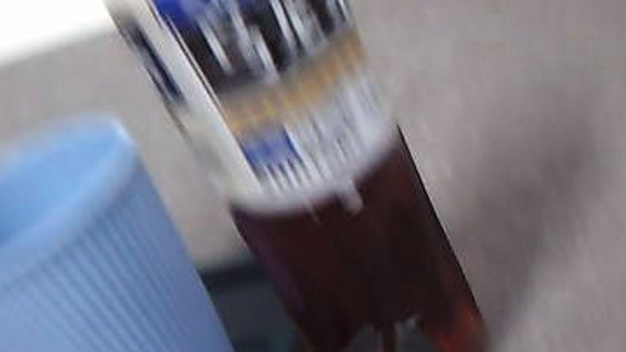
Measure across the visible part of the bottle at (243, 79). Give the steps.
Physical size ≈ 5.7 cm
Opposite edges: (171, 111), (355, 31)
Apparent size = √((355 − 171)² + (111 − 31)²) = 201 px
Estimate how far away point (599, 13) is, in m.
0.457
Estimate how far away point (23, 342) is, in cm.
24.8
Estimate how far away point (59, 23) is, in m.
0.777
